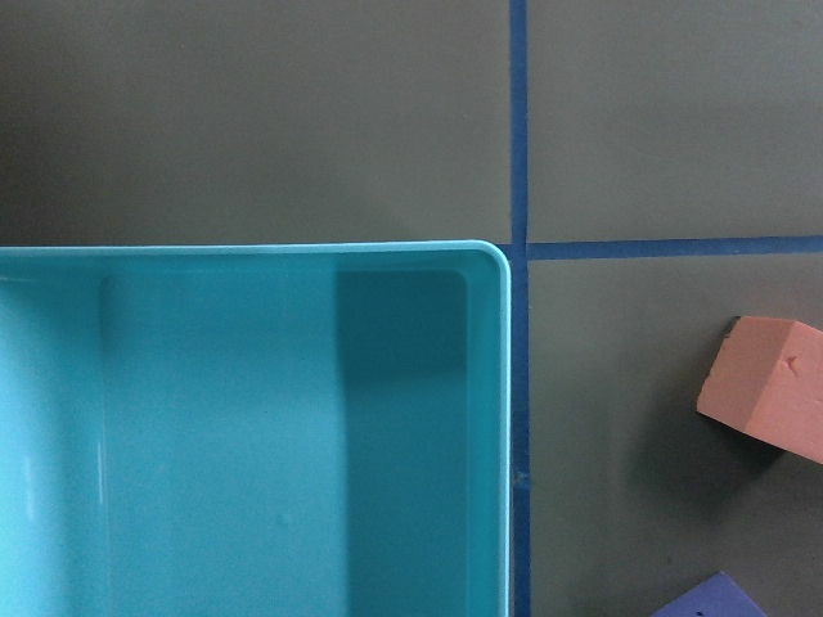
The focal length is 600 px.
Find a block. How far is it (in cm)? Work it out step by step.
Position in the image: (761, 391)
Endpoints: (757, 438), (802, 324)
Size in pixels = √((802 - 757)² + (438 - 324)²) = 123 px
Actual size ≈ 6.0 cm
Depth = focal length · actual size / size in pixels = 600 · 6.0 / 123 = 29.3 cm
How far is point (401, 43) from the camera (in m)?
0.35
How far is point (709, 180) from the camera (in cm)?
34.7
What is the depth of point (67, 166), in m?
0.35
